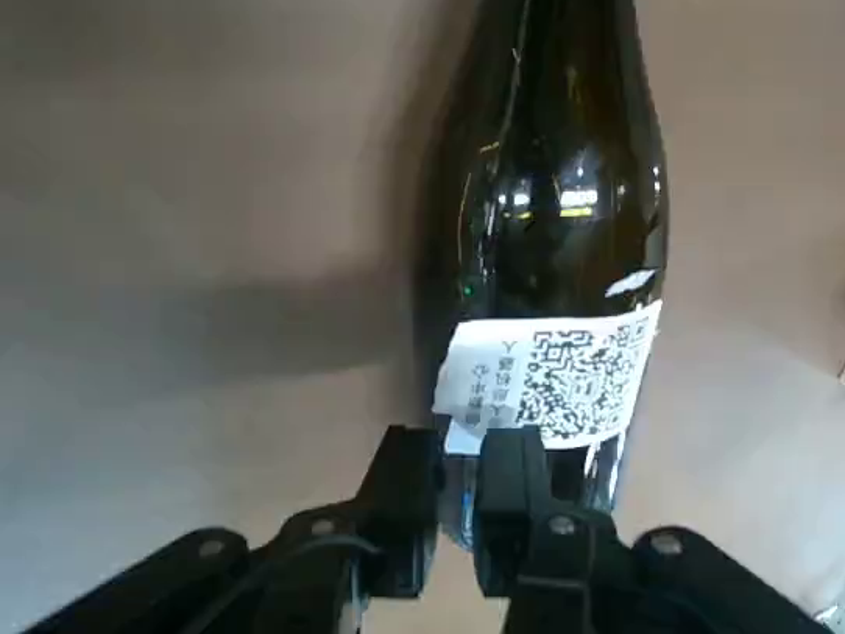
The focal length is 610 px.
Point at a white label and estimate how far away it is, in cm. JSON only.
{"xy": [563, 376], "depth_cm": 18.0}
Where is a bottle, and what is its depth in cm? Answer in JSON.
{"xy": [546, 225], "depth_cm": 16.6}
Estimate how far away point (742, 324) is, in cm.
37.9
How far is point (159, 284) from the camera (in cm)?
19.3
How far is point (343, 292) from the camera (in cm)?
22.8
